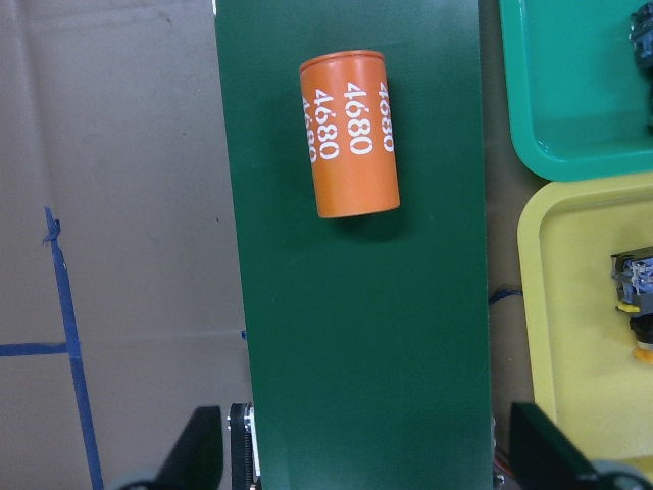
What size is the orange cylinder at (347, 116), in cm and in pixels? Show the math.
Real size ≈ 7.9 cm
Edges: (340, 52), (358, 214)
Apparent size = sqrt((358 - 340)^2 + (214 - 52)^2) = 163 px
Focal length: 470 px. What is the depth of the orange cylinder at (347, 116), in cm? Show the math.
Distance from the camera = focal length * real size / apparent size = 470 * 7.9 / 163 = 22.8 cm
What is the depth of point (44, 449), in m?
0.392
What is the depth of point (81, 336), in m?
0.376
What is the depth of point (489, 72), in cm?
33.0
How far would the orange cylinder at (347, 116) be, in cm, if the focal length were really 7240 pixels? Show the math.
Distance from the camera = focal length * real size / apparent size = 7240 * 7.9 / 163 = 350.9 cm
